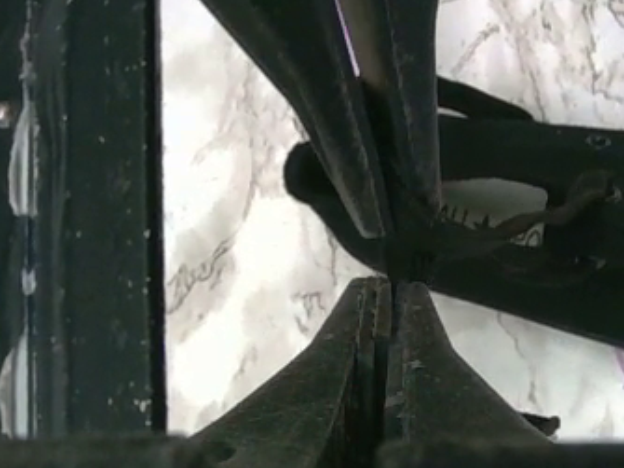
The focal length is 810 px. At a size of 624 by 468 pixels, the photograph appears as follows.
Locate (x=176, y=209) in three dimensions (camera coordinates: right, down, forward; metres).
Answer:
(-0.058, -0.011, 0.368)

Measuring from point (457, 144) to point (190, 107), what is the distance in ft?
0.477

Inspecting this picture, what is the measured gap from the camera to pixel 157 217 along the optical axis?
37.1 cm

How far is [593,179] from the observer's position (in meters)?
0.247

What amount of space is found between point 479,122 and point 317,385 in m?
0.198

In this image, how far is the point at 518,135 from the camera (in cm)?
26.4

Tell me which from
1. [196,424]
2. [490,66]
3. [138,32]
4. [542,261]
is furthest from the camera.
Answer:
[138,32]

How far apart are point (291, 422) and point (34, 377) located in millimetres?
329

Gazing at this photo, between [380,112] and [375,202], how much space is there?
16 mm

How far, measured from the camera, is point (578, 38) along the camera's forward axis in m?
0.304

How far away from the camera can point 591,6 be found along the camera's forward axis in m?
0.303

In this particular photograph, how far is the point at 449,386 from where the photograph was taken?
9.2 cm

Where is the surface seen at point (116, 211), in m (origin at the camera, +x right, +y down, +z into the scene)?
(-0.086, -0.011, 0.380)

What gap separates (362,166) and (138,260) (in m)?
0.255

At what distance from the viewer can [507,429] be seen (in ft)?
0.256

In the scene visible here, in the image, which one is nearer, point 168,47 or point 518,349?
point 518,349

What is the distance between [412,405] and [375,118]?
6.2 centimetres

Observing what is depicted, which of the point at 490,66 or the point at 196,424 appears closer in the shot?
the point at 490,66

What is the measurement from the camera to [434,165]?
0.450 feet

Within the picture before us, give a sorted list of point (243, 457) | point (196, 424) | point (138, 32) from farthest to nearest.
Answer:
1. point (138, 32)
2. point (196, 424)
3. point (243, 457)

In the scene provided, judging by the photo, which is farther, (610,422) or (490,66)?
(490,66)

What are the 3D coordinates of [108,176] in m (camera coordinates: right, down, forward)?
(-0.091, -0.027, 0.382)

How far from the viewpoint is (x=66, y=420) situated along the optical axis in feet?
1.243
